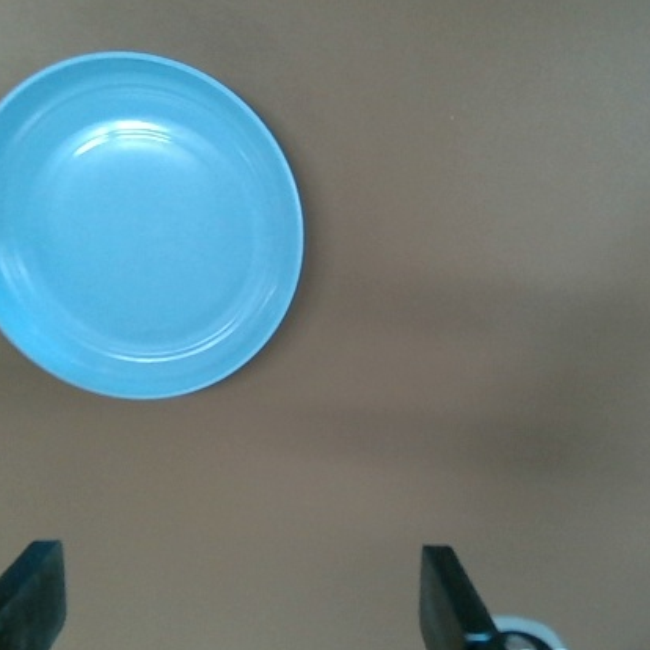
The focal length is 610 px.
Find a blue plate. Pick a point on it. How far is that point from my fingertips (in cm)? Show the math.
Where the fingertips would meet: at (248, 559), depth: about 16.4 cm
Blue plate: at (132, 209), depth: about 36.9 cm
Ahead = object depth - fingertip depth = 36.9 - 16.4 = 20.5 cm
Right of the fingertips: about -8.4 cm
Down from the fingertips: about -13.8 cm
Total distance = sqrt(ahead^2 + right^2 + down^2) = sqrt(20.5^2 + (-8.4)^2 + (-13.8)^2) = 26.1 cm
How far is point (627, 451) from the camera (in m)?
0.41
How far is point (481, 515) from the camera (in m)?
0.42
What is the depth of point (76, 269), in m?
0.38
